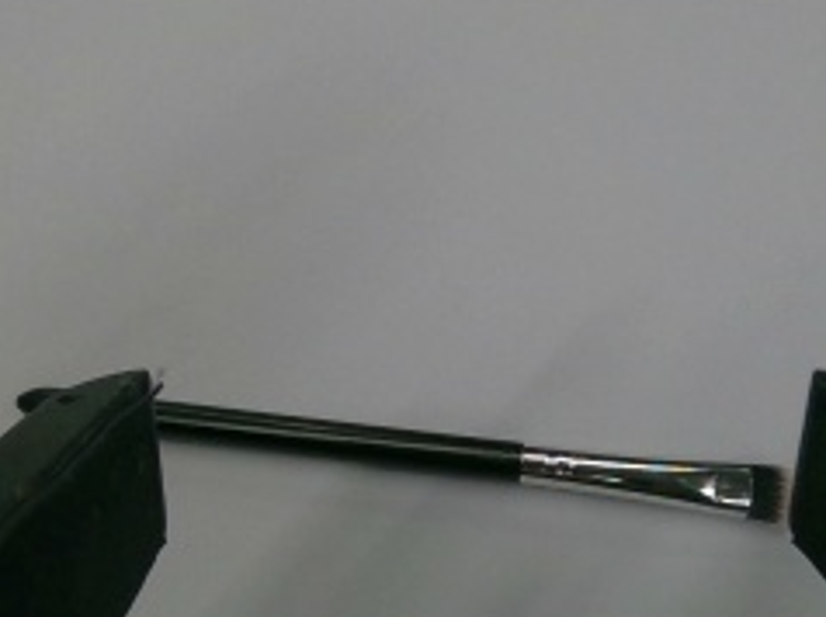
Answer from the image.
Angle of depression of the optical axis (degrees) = 63
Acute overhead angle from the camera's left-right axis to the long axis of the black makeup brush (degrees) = 9
